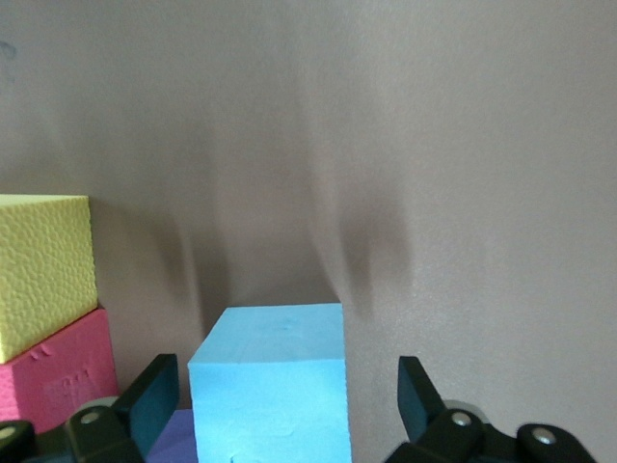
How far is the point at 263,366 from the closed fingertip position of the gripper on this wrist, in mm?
36

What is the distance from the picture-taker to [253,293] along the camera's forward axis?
0.194 meters

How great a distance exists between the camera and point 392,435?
0.670ft

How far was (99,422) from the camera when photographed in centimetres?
10.3

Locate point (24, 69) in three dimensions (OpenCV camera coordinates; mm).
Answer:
(-139, -80, 180)

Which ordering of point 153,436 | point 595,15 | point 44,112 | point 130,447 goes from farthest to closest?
point 44,112, point 595,15, point 153,436, point 130,447

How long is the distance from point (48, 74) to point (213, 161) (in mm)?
90

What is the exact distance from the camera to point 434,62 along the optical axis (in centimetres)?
16.9

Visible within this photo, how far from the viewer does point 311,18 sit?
0.169 m

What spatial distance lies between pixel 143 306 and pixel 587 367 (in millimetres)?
235

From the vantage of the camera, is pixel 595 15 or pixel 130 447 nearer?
pixel 130 447

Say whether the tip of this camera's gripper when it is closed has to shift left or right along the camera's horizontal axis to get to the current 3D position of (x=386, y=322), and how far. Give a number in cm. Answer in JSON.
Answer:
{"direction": "right", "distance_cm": 4.9}

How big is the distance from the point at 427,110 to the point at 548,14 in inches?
2.54

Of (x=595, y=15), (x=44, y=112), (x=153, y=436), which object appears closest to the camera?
(x=153, y=436)

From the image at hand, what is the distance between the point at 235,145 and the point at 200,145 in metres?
0.018

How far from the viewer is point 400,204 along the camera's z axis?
182mm

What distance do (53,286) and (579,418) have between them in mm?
270

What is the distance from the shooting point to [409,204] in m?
0.181

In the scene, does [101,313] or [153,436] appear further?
[101,313]

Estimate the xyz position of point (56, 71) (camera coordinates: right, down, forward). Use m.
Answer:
(-0.123, -0.079, 0.179)

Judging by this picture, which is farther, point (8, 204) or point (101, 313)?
point (101, 313)

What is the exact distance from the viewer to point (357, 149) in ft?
0.585

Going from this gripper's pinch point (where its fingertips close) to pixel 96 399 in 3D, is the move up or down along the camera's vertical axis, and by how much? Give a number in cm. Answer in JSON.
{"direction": "down", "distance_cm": 2.1}

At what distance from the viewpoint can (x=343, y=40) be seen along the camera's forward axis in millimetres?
170

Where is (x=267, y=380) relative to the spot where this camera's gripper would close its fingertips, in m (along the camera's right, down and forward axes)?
(-0.005, -0.010, -0.031)

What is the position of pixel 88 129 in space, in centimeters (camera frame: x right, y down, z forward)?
(-11.0, -5.2, 18.3)

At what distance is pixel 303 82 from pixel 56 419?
189 millimetres
